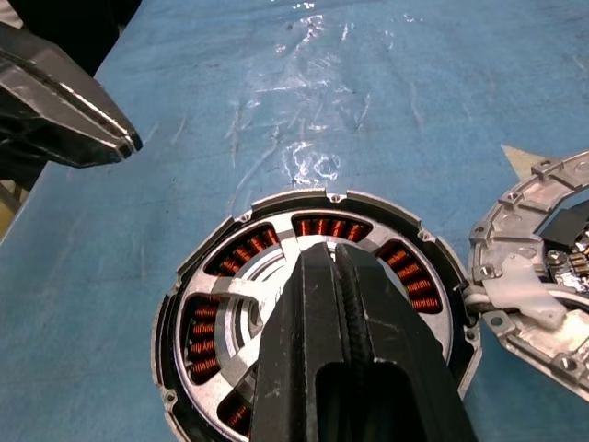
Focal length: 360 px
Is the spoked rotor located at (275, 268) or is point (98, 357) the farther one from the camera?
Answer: Point (98, 357), by depth.
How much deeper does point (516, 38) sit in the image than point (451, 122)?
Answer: by 1.7 in
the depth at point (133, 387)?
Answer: 5.3 in or so.
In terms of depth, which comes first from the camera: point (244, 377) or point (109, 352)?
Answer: Should be point (244, 377).
